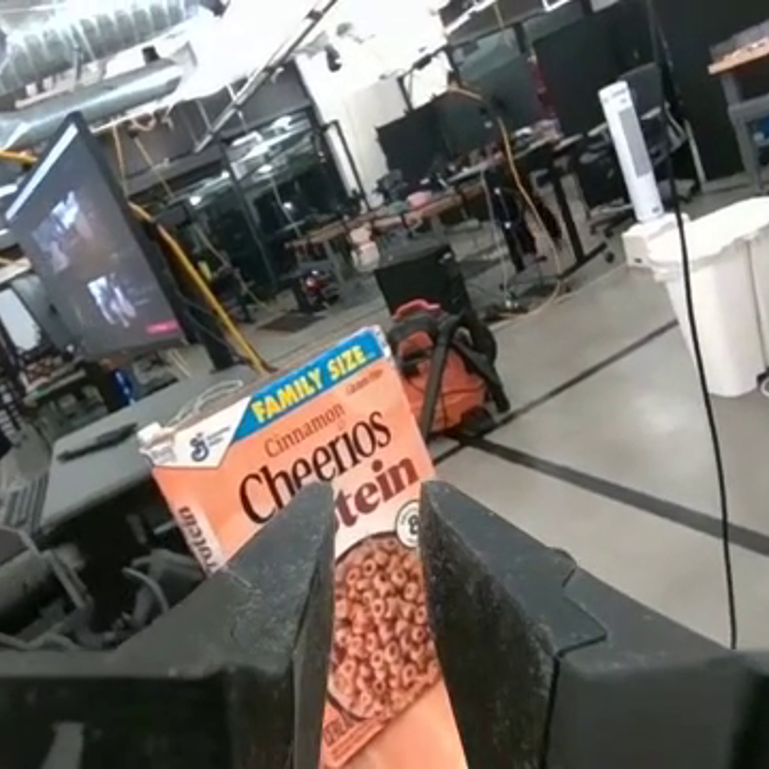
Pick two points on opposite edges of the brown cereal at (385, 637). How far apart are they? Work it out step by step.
True size ≈ 14.8 cm
Opposite edges: (385, 537), (385, 718)
Apparent size = 718 - 537 = 181 px
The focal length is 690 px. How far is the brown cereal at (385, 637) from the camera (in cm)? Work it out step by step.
Distance from the camera = focal length · true size / apparent size = 690 · 14.8 / 181 = 56.4 cm
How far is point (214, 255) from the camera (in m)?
5.633
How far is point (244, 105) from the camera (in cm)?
560.9
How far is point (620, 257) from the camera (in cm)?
492.2
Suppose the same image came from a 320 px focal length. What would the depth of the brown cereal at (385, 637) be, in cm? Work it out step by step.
Distance from the camera = focal length · true size / apparent size = 320 · 14.8 / 181 = 26.2 cm
